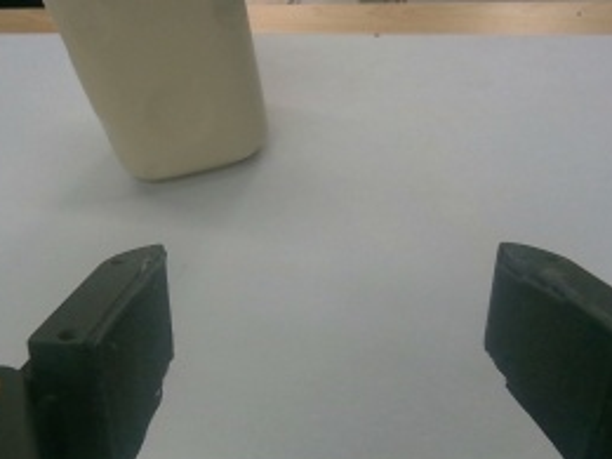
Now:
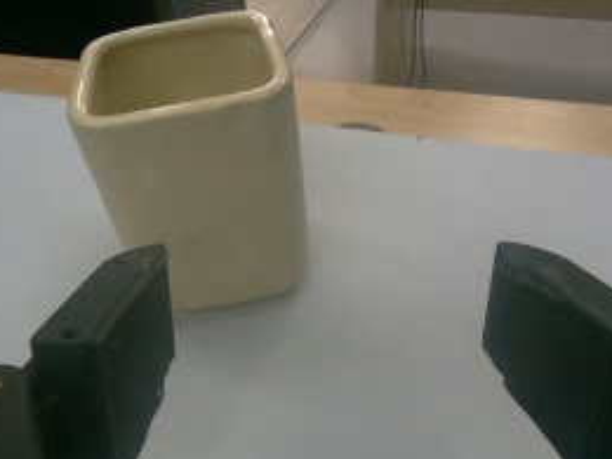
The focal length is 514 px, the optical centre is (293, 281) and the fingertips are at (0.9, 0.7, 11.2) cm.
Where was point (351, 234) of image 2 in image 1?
[310, 113]
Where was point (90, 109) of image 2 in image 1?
out of view
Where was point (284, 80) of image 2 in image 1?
out of view
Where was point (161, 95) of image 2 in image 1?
out of view
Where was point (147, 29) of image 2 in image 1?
out of view
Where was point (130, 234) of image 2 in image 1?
[102, 106]
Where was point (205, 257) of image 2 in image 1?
[166, 120]
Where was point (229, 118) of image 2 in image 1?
out of view
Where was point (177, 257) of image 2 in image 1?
[138, 121]
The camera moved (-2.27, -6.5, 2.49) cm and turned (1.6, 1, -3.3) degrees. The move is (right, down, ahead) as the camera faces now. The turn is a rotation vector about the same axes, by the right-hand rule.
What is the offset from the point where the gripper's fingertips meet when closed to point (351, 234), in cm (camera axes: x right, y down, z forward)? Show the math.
Match in image 1: (310, 113)
Lens distortion: small
Without the rotation = (310, 113) rotated by (-1.6, -1, 3.3) degrees = (310, 130)
Disparity in y = 130 - 234 = -104 px
Pixels from centre = 130 - 281 = -151 px
Depth = (focal length * move down - pixels from centre * move ahead) / disparity = (514 * (-6.5) - (-151) * 2.49) / (-104) = (-3341 - (-375.99)) / (-104) = -2965.01 / (-104) = 28.5 cm
Right of the camera = (x - centre x) * depth / focal length = (351 - 293) * 28.5 / 514 = 3.2 cm
Down from the camera = (y - centre y) * depth / focal length = (234 - 281) * 28.5 / 514 = -2.6 cm
Offset = (right, down, depth) - fingertips = (3.2, -2.6, 28.5) - (0.9, 0.7, 11.2) = (2.3, -3.3, 17.3) cm
Is that point where the fingertips would close? no
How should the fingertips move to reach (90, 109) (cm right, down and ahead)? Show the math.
Match in image 1: out of view, so can't triangulate
Depth ≈ 19.6 cm
Right of the camera = (x - centre x) * depth / focal length = (90 - 293) * 19.6 / 514 = -7.7 cm
Down from the camera = (y - centre y) * depth / focal length = (109 - 281) * 19.6 / 514 = -6.6 cm
Offset = (right, down, depth) - fingertips = (-7.7, -6.6, 19.6) - (0.9, 0.7, 11.2) = (-8.6, -7.3, 8.4) cm
Is that point where the fingertips would close? no
